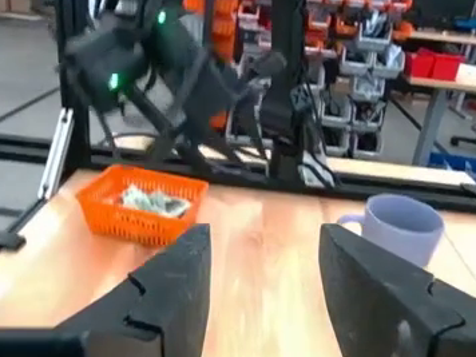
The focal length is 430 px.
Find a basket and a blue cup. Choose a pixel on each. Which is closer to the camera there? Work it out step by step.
Basket: pixel (134, 225), depth: about 55.5 cm
Blue cup: pixel (396, 231), depth: about 46.9 cm
Depths: 46.9 < 55.5
Closer: blue cup
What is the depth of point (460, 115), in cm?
390.0
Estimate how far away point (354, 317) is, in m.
0.08
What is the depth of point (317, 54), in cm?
222.6
